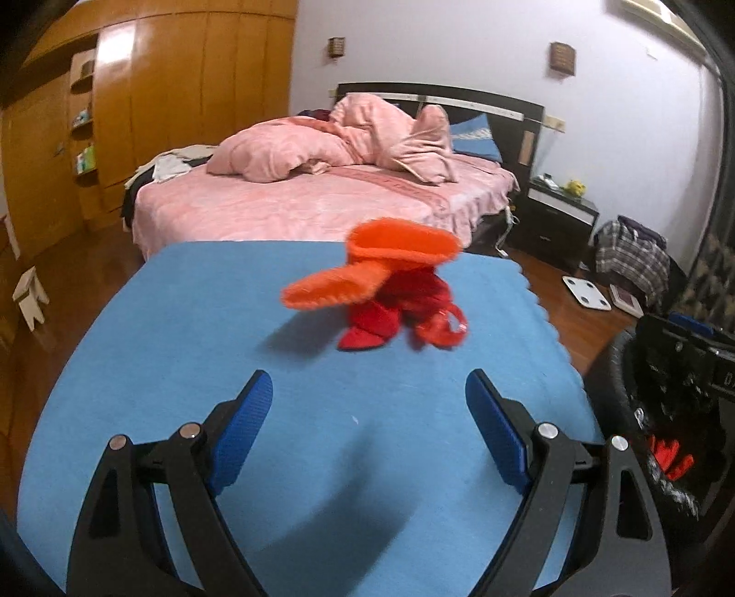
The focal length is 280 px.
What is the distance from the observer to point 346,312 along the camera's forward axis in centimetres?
29.3

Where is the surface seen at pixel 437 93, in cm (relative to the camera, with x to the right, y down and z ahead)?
(54.6, -167.6, 177.4)

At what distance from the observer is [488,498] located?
5.79 inches

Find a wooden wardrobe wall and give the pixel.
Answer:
[161, 92]

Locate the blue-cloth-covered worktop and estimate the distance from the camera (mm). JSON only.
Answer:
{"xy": [184, 368], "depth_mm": 212}

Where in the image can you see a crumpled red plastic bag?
[404, 316]

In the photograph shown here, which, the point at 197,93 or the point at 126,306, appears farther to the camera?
the point at 197,93

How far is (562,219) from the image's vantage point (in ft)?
4.59

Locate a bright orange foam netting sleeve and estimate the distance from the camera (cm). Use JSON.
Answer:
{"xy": [368, 270], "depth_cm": 19.0}

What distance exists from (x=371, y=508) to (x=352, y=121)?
1.36 meters

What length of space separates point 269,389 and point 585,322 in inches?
60.73

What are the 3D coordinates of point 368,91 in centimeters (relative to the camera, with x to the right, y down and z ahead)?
(-1.0, -197.5, 210.9)

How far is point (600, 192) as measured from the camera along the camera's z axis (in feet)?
4.53

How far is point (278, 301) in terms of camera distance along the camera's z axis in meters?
0.30

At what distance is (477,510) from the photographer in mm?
140

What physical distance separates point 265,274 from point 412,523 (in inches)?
12.16

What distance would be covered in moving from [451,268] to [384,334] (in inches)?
7.05

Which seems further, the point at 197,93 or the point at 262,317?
the point at 197,93

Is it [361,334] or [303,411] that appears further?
[361,334]

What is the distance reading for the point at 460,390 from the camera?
8.80 inches

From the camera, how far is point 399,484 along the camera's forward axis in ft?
0.52
